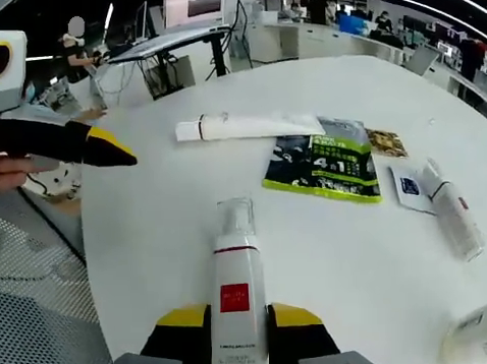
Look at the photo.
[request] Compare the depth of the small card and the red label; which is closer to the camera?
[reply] Closer: the red label
